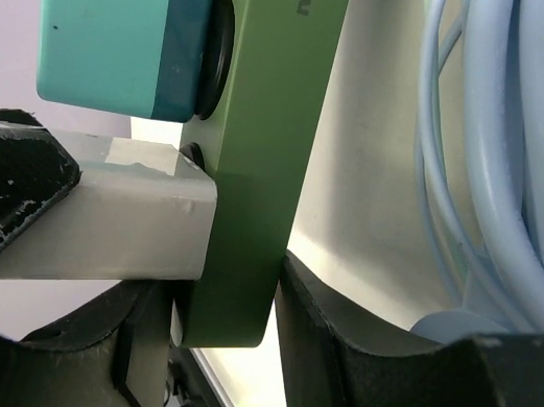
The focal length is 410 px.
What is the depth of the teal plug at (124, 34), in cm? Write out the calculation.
True size ≈ 4.3 cm
Edge pixels: (41, 22), (204, 47)
Apparent size = √((204 - 41)² + (47 - 22)²) = 165 px
Distance from the camera = focal length × true size / apparent size = 410 × 4.3 / 165 = 10.7 cm
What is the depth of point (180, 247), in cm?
10.5
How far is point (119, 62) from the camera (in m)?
0.11
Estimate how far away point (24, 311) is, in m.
0.54
